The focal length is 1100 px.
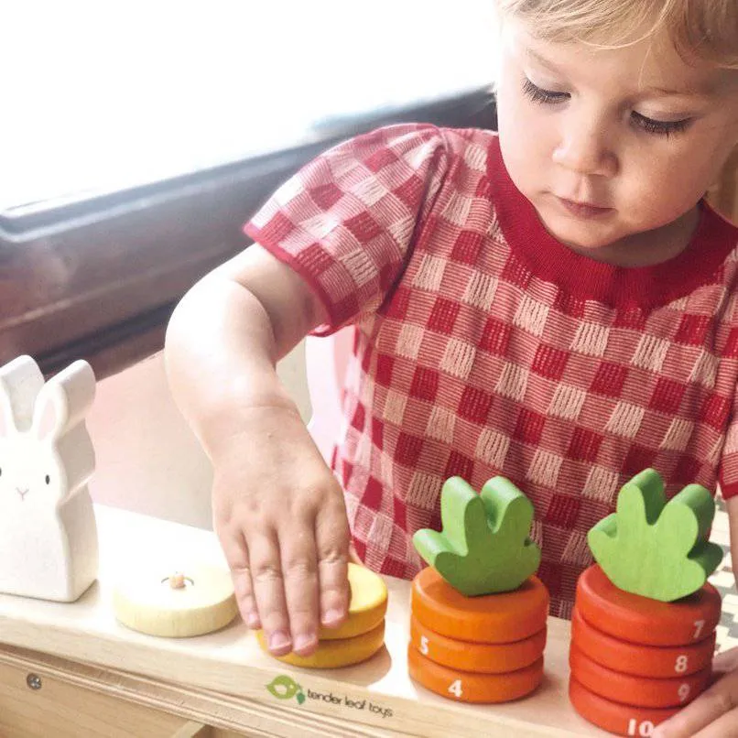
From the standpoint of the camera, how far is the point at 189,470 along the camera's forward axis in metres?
1.07

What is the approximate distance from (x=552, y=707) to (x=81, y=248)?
50 cm

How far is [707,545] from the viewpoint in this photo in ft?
1.68

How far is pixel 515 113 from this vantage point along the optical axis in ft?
2.12

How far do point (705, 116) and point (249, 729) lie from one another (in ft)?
1.35

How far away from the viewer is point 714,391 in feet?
2.53

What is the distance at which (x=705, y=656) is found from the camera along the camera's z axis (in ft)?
1.69

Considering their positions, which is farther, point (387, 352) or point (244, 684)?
point (387, 352)

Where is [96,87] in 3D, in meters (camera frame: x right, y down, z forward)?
(-0.21, -0.22, 0.86)

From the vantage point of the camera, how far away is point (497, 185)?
81cm

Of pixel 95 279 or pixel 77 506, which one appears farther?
pixel 95 279

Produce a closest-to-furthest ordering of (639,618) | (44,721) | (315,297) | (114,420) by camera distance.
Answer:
(639,618) → (44,721) → (315,297) → (114,420)

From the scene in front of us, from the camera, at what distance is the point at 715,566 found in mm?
497

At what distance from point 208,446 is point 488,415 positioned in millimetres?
275

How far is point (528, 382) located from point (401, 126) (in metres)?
0.21

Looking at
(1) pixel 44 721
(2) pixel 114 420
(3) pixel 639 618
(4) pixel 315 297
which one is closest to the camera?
(3) pixel 639 618

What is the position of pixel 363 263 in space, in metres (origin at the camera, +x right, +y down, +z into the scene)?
(0.00, -0.07, 0.76)

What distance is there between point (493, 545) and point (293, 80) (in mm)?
706

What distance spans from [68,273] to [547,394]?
1.21 ft

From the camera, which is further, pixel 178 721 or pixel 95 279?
pixel 95 279

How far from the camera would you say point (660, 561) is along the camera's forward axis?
1.65 ft

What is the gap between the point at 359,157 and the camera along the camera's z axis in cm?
79

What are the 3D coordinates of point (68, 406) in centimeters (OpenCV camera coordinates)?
(-16, 2, 57)
